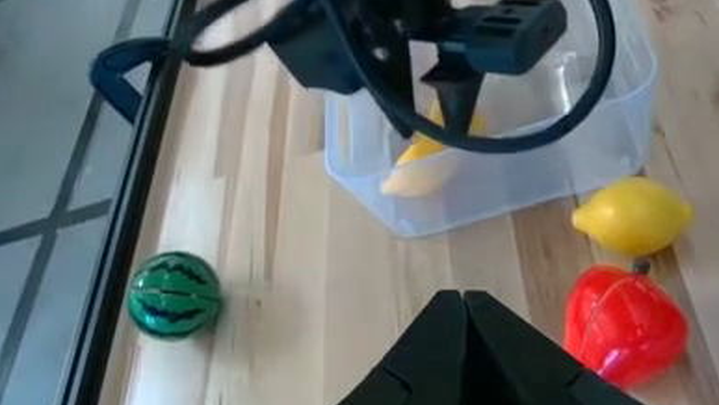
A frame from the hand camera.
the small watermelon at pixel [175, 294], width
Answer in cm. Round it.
roughly 6 cm
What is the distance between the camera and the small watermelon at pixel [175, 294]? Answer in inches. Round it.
Looks like 16 in.
